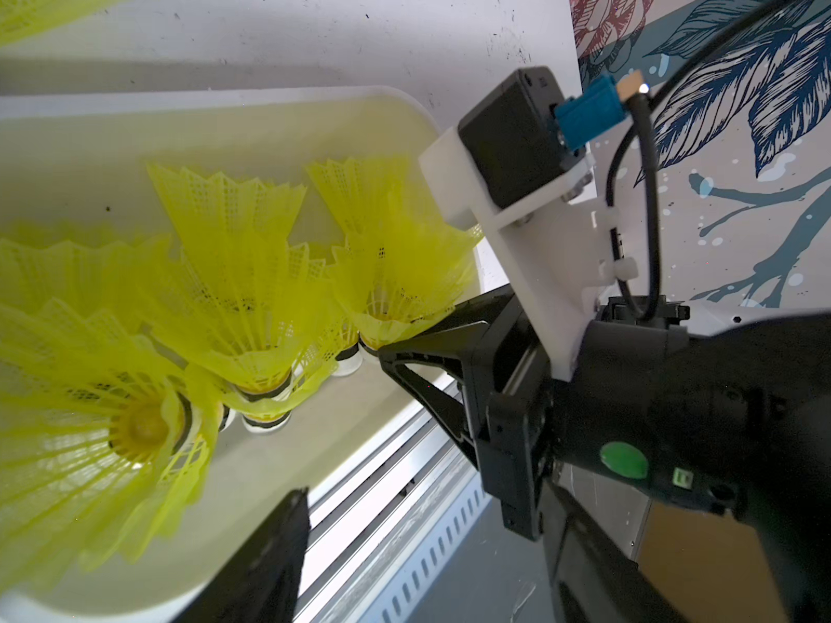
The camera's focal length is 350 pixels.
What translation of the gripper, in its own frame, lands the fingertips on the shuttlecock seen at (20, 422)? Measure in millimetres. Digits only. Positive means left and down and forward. 131, -6, 22
